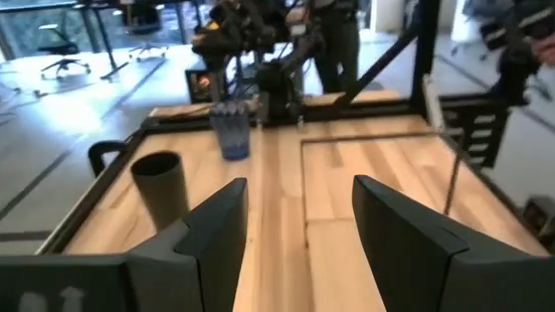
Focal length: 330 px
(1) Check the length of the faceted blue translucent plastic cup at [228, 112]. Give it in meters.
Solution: 0.13
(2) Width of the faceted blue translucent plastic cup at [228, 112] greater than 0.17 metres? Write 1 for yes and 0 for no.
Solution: 0
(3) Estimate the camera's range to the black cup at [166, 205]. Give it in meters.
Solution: 0.48
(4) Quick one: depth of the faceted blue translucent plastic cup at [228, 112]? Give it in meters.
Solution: 0.72
